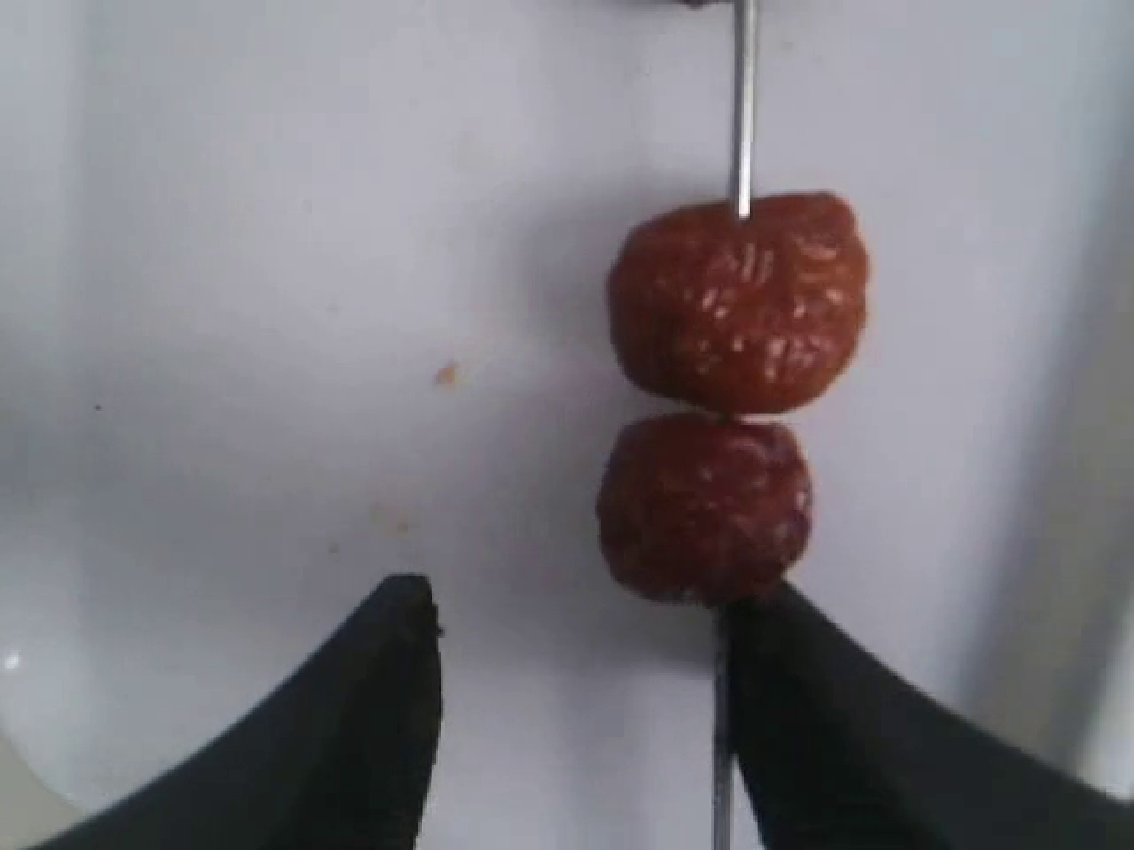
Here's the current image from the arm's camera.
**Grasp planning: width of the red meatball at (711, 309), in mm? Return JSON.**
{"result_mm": 29}

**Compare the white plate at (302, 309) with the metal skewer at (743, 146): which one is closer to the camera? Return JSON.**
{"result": "metal skewer"}

